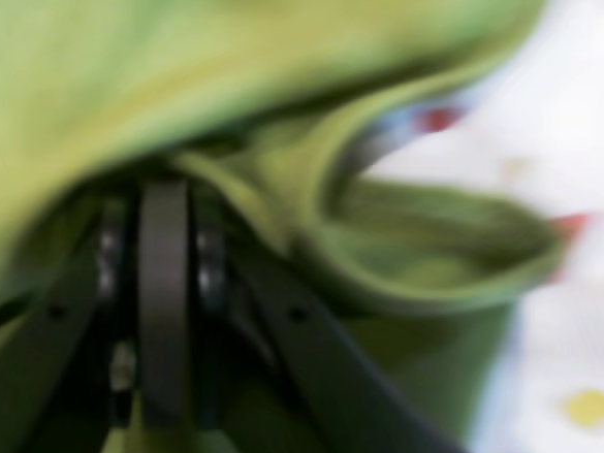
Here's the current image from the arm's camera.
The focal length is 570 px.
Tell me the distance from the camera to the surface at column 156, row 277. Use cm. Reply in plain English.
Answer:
8.9 cm or so.
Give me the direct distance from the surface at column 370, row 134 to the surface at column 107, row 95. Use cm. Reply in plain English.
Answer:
4.9 cm or so.
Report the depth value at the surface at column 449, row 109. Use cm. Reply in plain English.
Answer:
About 11.0 cm from the camera.
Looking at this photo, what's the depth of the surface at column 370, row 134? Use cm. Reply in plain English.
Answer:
Somewhere near 10.5 cm.
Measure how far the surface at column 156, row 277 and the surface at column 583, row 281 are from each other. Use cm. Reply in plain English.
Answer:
8.0 cm or so.
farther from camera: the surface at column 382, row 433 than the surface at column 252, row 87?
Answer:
No.
